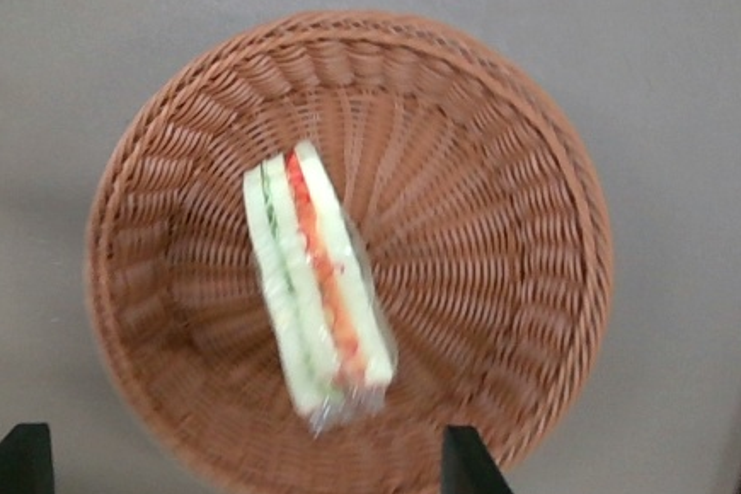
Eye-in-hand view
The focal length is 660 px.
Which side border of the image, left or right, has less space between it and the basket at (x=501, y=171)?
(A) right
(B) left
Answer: A
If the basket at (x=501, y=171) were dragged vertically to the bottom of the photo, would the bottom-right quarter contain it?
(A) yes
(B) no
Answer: A
